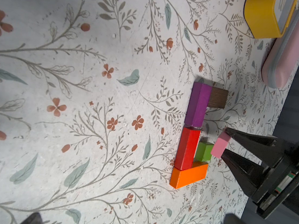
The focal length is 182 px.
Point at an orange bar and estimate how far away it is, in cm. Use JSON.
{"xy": [188, 177], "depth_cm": 28.7}
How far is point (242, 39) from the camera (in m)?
0.317
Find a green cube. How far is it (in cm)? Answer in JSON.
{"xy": [203, 151], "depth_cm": 30.4}
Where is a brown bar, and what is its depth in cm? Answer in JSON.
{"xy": [218, 98], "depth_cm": 28.5}
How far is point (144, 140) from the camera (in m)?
0.223
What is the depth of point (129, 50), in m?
0.176
